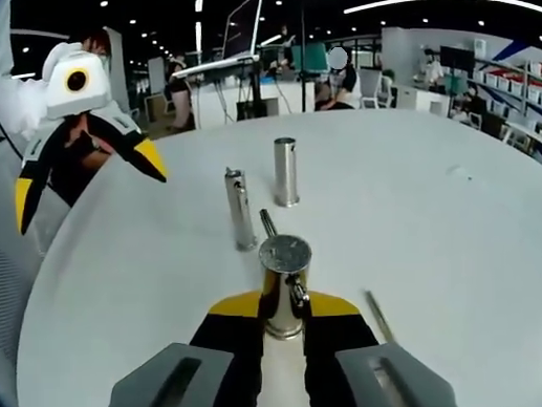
I'd like to know how much farther the point at 405,27 is than the point at 330,280 from where the camera is.
A. 3.047 m
B. 14.287 m
C. 6.598 m
D. 1.407 m
Answer: A.
I'd like to know how much farther the point at 204,102 is than the point at 424,213 from where the camera is.
A. 3.268 m
B. 1.488 m
C. 0.677 m
Answer: B.
I'd like to know how much farther the point at 426,219 is than the point at 128,313 from where the camera is.
A. 0.063 m
B. 0.039 m
Answer: A.
Give the depth of the point at 371,94 relative to the camera.
A. 3.020 m
B. 1.534 m
C. 2.152 m
Answer: C.
The point at 424,213 and the point at 371,94: distance?
A. 2.533 m
B. 1.601 m
Answer: A.
Estimate the real-world distance between the point at 128,313 and the point at 330,280.
A. 1.108 m
B. 0.147 m
C. 0.288 m
D. 0.565 m
Answer: B.
